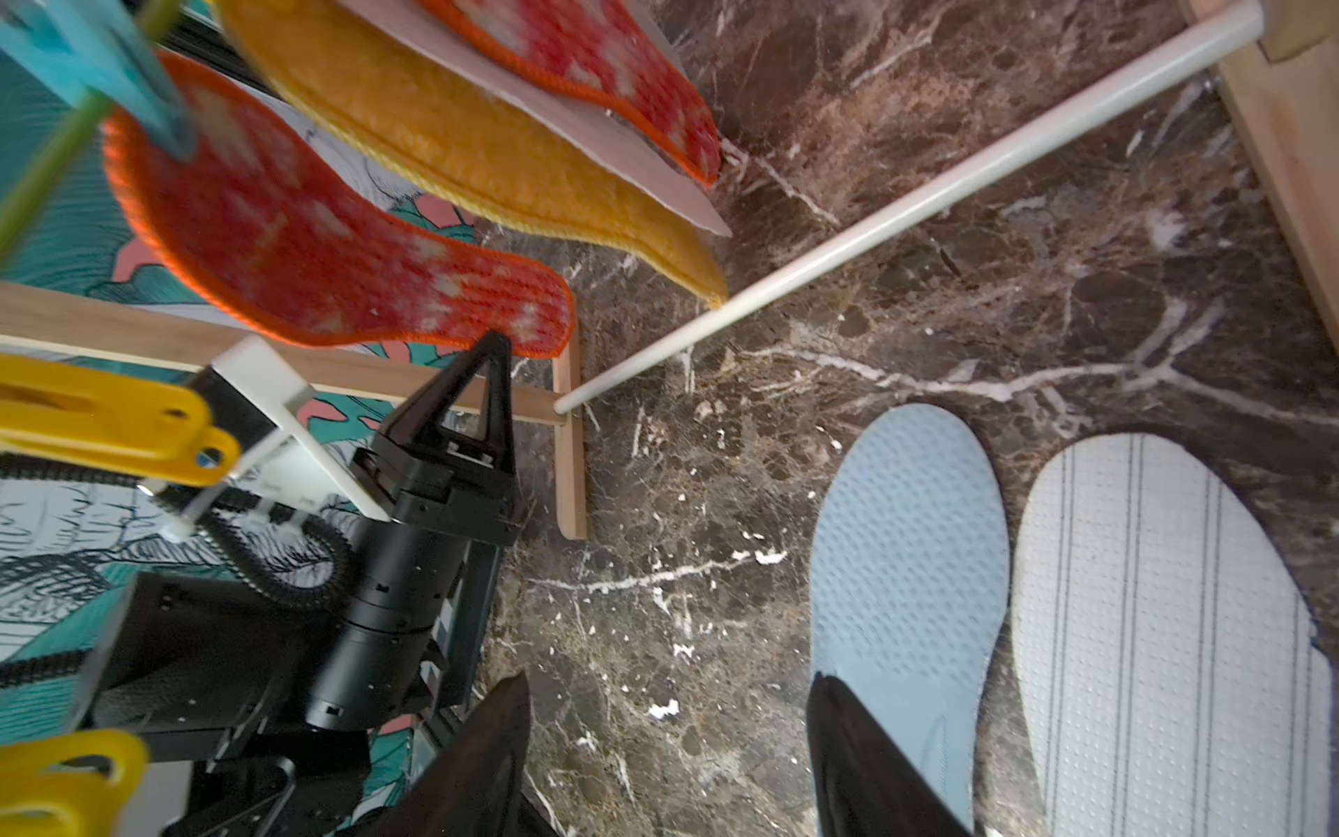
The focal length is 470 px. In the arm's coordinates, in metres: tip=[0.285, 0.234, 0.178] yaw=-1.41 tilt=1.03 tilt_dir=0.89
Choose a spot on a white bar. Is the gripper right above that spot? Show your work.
White bar: at (839, 248)
Where the gripper would land: (945, 621)
Gap right in the picture ≈ -0.022 m
Gap up in the picture ≈ 0.167 m
Picture right, in the arm's axes = (cos(yaw), sin(yaw)) = (cos(-1.41), sin(-1.41)) = (0.160, -0.987)
Picture up, in the arm's axes = (-sin(yaw), cos(yaw)) = (0.987, 0.160)
Move = gap right × picture right + gap up × picture up = -0.022 × (0.160, -0.987) + 0.167 × (0.987, 0.160) = (0.161, 0.048) m
Target = tip + move = (0.285, 0.234) + (0.161, 0.048) = (0.446, 0.282) m
Length of the move = √(0.161² + 0.048²) = 0.168 m
Lined up (within 0.02 m)? 0.168 ≥ 0.02, so no
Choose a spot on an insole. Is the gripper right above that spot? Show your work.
Insole: at (253, 222)
Where the gripper would land: (945, 621)
Gap right in the picture ≈ -0.115 m
Gap up in the picture ≈ 0.125 m
Picture right, in the arm's axes = (cos(yaw), sin(yaw)) = (cos(-1.41), sin(-1.41)) = (0.160, -0.987)
Picture up, in the arm's axes = (-sin(yaw), cos(yaw)) = (0.987, 0.160)
Move = gap right × picture right + gap up × picture up = -0.115 × (0.160, -0.987) + 0.125 × (0.987, 0.160) = (0.105, 0.134) m
Target = tip + move = (0.285, 0.234) + (0.105, 0.134) = (0.390, 0.368) m
Length of the move = √(0.105² + 0.134²) = 0.170 m
Lined up (within 0.02 m)? 0.170 ≥ 0.02, so no
